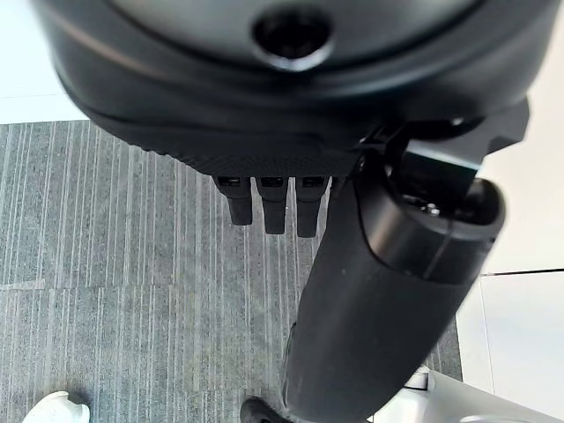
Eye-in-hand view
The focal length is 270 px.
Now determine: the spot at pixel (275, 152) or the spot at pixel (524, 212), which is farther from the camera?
The spot at pixel (524, 212).

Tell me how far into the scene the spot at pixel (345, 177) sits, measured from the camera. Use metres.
0.08 m.

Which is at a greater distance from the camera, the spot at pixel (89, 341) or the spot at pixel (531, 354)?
The spot at pixel (89, 341).

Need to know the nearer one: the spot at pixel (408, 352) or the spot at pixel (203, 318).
The spot at pixel (408, 352).

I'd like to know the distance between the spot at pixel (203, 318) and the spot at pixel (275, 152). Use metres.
0.61 m.

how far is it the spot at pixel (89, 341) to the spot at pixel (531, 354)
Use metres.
0.83 m.

